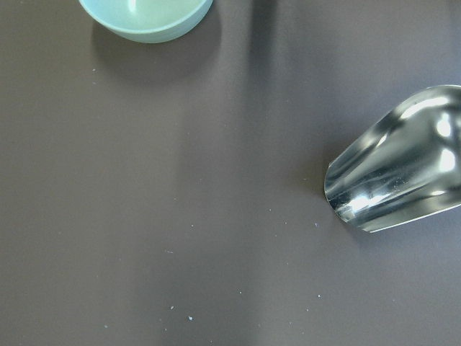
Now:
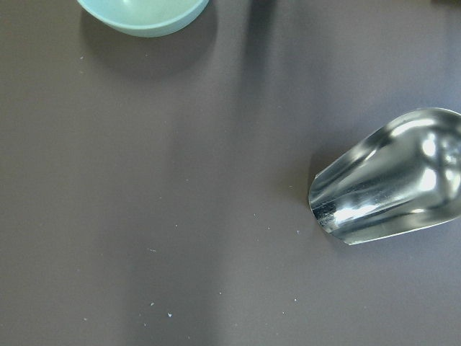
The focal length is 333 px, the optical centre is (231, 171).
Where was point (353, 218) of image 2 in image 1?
[370, 206]
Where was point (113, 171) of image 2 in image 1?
[127, 176]
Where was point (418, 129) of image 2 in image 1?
[431, 109]
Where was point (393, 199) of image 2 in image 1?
[411, 183]
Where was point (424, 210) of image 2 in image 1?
[445, 192]
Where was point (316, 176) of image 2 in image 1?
[330, 166]
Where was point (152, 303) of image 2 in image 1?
[171, 307]
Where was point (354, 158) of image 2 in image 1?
[367, 144]
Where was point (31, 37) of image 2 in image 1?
[45, 54]
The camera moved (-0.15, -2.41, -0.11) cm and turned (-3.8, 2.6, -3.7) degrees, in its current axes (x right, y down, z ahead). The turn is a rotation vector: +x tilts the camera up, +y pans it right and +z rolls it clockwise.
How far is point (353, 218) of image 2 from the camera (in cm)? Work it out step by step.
Match in image 1: (370, 206)
Lens distortion: small
Corrected for the turn = (370, 206) rotated by (3.8, -2.6, 3.7) degrees = (350, 192)
Shift in y = 192 - 218 = -26 px
Pixels from centre = 192 - 171 = 21 px
Depth = (focal length * move down - pixels from centre * move ahead) / shift = (333 * (-2.41) - 21 * (-0.11)) / (-26) = (-802.53 - (-2.31)) / (-26) = -800.22 / (-26) = 30.8 cm
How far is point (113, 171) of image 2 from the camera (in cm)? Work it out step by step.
Match in image 1: (127, 176)
Lens distortion: small
Corrected for the turn = (127, 176) rotated by (3.8, -2.6, 3.7) degrees = (111, 146)
Shift in y = 146 - 171 = -25 px
Pixels from centre = 146 - 171 = -25 px
Depth = (focal length * move down - pixels from centre * move ahead) / shift = (333 * (-2.41) - (-25) * (-0.11)) / (-25) = (-802.53 - 2.75) / (-25) = -805.28 / (-25) = 32.2 cm
